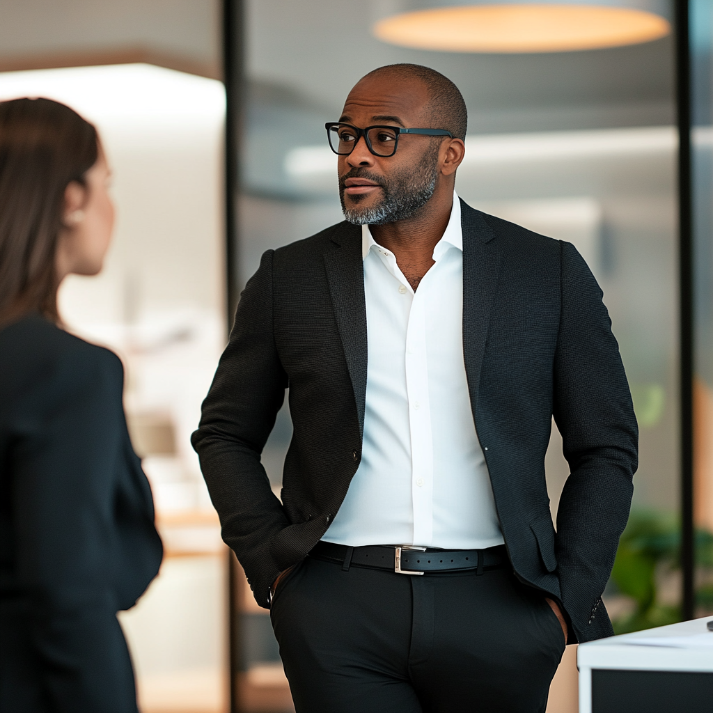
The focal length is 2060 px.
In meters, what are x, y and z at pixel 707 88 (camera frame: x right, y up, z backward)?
(1.19, 0.91, -7.02)

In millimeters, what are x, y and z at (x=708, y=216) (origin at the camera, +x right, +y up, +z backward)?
(1200, 478, -7039)

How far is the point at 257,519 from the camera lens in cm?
448

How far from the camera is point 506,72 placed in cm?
725

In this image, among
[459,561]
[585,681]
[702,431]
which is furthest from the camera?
[702,431]

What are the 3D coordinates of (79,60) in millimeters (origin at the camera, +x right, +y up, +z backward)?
(-1069, 1139, -7953)

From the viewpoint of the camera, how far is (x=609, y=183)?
7172 millimetres

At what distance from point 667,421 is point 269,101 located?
188 centimetres

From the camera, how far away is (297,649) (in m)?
4.20

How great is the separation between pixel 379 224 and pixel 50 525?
6.89ft

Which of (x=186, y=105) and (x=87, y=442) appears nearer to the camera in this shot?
(x=87, y=442)

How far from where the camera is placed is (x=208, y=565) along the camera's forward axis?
767 centimetres

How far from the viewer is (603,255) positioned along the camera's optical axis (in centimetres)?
718

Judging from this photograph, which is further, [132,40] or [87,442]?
[132,40]

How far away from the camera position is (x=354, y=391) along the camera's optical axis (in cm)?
424

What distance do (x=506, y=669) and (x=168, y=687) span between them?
12.7ft

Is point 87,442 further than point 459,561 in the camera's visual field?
No

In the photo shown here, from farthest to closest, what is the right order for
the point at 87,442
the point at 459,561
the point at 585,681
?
the point at 459,561, the point at 585,681, the point at 87,442

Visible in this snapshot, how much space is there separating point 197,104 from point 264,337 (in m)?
3.22

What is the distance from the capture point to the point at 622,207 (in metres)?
7.15

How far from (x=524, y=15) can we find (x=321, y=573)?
3.37m

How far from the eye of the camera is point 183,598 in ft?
25.4

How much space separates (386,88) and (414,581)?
111 centimetres
